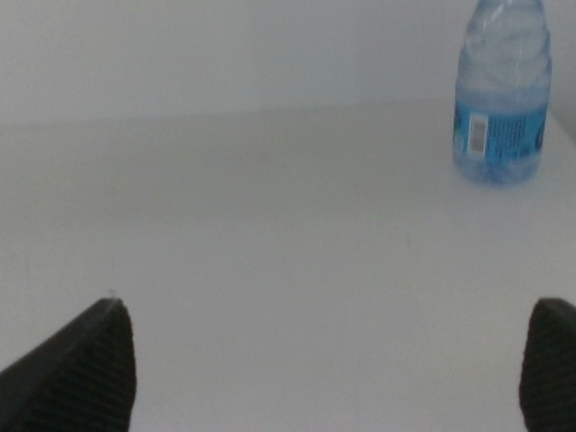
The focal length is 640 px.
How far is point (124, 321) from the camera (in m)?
0.112
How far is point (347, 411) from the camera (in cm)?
31.9
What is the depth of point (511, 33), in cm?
43.0
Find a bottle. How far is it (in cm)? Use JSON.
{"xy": [504, 60], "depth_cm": 43.7}
